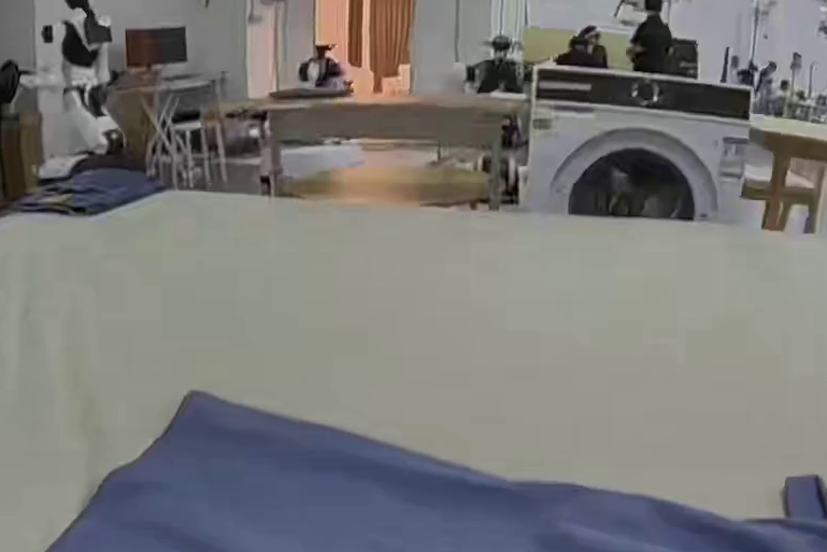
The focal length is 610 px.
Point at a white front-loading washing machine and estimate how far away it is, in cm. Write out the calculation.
Pixel: (616, 145)
Opposite edges: (529, 136), (746, 156)
Size in pixels = √((746 - 529)² + (156 - 136)²) = 218 px
Actual size ≈ 58.0 cm
Distance from the camera = focal length · actual size / size in pixels = 610 · 58.0 / 218 = 162.3 cm
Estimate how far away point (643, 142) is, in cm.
153.3
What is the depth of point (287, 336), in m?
0.586
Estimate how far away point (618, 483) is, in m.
0.403
